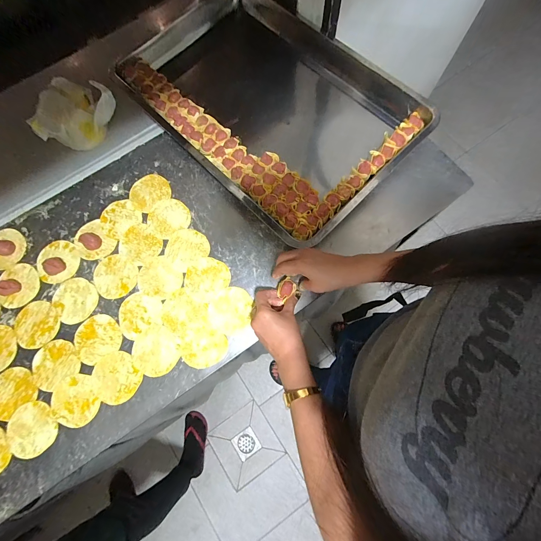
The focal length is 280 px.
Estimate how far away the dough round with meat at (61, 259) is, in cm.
53.3
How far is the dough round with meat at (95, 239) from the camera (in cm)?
53.8
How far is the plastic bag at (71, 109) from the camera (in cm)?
56.7
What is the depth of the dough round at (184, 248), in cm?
53.4
